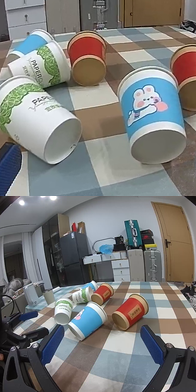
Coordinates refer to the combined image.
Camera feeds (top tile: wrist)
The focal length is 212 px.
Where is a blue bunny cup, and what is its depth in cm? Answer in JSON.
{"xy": [150, 115], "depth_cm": 18.3}
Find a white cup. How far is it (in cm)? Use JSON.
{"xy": [40, 68], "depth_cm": 29.6}
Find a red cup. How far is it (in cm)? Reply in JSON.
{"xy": [195, 81], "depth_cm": 25.1}
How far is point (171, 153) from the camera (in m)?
0.19
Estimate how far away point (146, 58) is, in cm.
44.7
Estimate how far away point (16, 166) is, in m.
0.10
